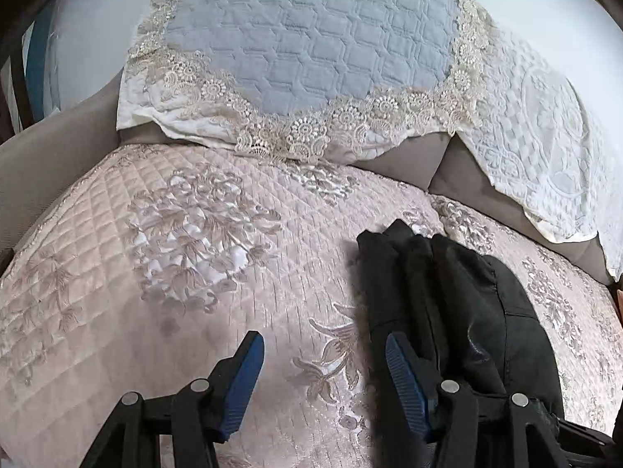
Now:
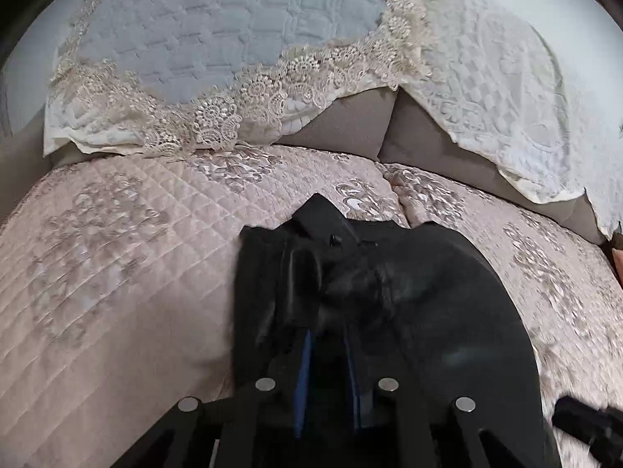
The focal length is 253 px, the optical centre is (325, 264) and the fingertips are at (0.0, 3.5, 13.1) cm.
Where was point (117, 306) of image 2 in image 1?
[250, 282]
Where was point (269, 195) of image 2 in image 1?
[357, 212]
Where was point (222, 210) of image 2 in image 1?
[324, 218]
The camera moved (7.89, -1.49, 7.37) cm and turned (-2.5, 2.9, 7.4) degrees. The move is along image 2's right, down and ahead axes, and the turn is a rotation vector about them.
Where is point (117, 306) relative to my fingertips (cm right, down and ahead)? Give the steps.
Match in image 1: (250, 282)
Lens distortion: too large to triangulate
Estimated depth ≈ 13.9 cm
Right of the camera ≈ -15.5 cm
Down from the camera ≈ 3.1 cm
Offset = (right, down, depth) − fingertips = (-15.5, 3.1, 13.9) − (0.0, 3.5, 13.1) = (-15.5, -0.4, 0.8) cm
Between the fingers? no
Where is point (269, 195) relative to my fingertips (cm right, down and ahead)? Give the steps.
Match in image 1: (357, 212)
Lens distortion: small
Without the rotation = (357, 212) rotated by (2.5, -2.9, -7.4) degrees = (337, 198)
Shift in x = 337 − 269 = 68 px
Pixels from centre = 337 − 325 = 12 px
Depth = (focal length × move right − pixels from centre × move ahead) ÷ shift = (253 × 7.89 − 12 × 7.37) ÷ 68 = (1996.17 − 88.44) ÷ 68 = 1907.73 ÷ 68 = 28.1 cm
Right of the camera ≈ -6.5 cm
Down from the camera ≈ -7.9 cm
Offset = (right, down, depth) − fingertips = (-6.5, -7.9, 28.1) − (0.0, 3.5, 13.1) = (-6.5, -11.4, 15.0) cm
Between the fingers? no
